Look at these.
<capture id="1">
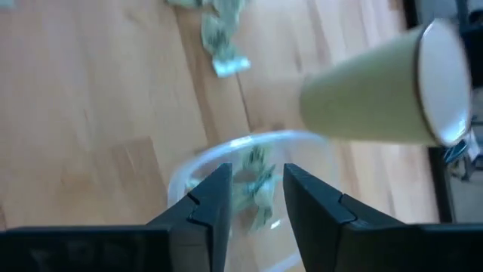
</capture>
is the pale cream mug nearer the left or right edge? Right
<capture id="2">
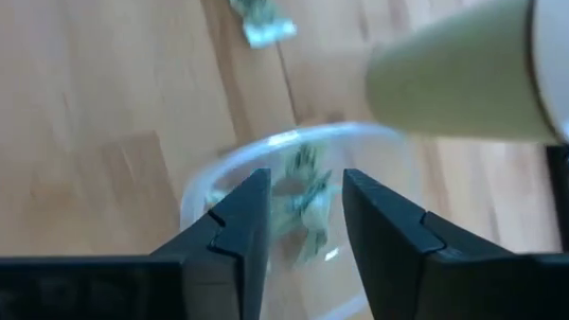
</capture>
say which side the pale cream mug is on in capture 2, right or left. Right
